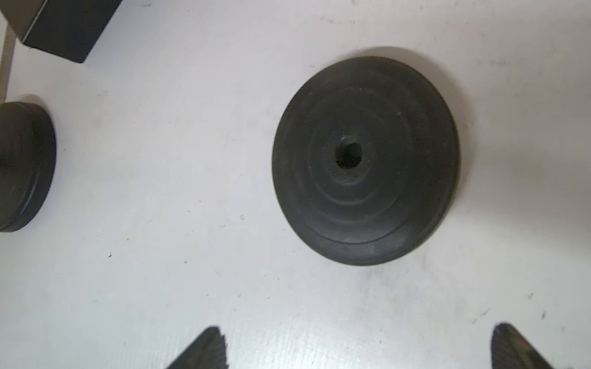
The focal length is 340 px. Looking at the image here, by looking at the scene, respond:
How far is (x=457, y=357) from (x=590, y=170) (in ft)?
0.352

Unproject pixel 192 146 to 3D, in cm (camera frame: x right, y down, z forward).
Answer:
(-7.3, -2.7, 26.8)

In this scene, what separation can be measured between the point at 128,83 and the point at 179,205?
0.382 feet

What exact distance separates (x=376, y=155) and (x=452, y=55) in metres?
0.069

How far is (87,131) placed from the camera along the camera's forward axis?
0.331m

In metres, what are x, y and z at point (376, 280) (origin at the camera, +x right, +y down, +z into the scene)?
(0.047, 0.050, 0.192)

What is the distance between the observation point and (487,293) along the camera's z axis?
6.38 inches

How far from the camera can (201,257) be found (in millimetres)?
256

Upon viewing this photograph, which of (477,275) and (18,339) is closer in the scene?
(477,275)

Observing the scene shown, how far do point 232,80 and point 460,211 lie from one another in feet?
0.580

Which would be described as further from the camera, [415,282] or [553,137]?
[415,282]

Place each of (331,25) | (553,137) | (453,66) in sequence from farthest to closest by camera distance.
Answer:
(331,25) > (453,66) > (553,137)

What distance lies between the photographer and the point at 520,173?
15.6cm

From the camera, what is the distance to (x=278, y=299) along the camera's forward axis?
223mm

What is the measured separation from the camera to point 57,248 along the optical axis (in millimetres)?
337

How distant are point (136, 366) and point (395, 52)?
0.272m

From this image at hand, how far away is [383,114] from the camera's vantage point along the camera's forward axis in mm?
174

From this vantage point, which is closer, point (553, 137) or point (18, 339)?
point (553, 137)

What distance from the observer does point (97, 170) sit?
31.9cm

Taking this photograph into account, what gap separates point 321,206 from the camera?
7.48 inches

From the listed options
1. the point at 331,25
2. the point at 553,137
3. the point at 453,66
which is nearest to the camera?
the point at 553,137

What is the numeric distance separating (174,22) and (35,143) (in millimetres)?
168

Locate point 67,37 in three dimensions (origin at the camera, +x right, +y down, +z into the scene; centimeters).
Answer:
(-19.0, -11.8, 31.7)
